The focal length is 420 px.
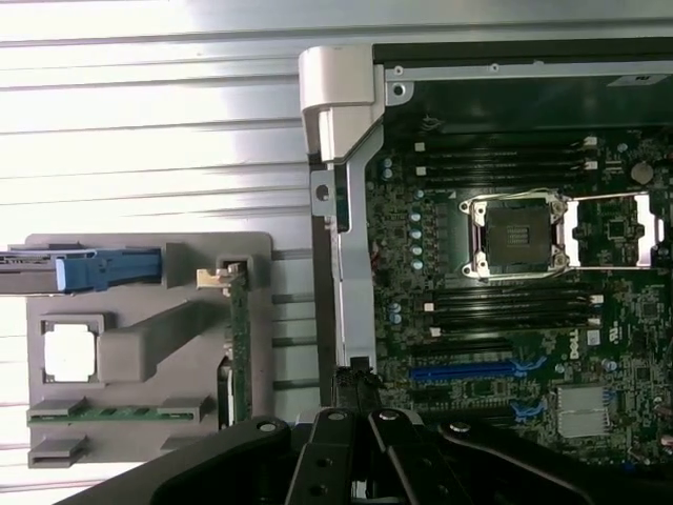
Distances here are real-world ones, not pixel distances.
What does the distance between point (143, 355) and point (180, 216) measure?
0.173m

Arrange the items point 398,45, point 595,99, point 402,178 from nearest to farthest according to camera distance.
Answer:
point 398,45 → point 595,99 → point 402,178

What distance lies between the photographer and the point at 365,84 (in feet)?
0.678

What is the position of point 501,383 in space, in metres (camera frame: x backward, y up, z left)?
(-0.368, -0.113, -0.148)

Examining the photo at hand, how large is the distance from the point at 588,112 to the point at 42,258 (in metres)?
0.382

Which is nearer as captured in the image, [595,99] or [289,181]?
[595,99]

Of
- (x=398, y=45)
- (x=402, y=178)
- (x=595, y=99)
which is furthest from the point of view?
(x=402, y=178)

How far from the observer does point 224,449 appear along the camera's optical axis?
89 mm

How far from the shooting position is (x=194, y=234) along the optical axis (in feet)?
1.210

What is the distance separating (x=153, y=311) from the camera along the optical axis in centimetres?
37.0

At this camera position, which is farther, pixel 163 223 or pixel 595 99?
pixel 163 223

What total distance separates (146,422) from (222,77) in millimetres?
319

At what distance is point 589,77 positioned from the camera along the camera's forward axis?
0.215 metres

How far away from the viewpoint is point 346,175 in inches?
8.87

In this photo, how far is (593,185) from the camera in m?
0.364

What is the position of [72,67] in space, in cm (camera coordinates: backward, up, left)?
(-36.9, 17.1, 23.8)

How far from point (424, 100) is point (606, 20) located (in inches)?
10.24

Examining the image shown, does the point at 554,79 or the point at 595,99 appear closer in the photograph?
the point at 554,79

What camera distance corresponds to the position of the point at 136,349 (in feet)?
0.759

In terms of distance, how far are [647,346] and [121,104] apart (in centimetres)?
52.0

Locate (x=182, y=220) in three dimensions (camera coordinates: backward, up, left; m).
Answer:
(-0.375, 0.033, 0.139)

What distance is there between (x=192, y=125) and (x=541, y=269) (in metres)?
0.336

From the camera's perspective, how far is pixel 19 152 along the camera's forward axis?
371 millimetres
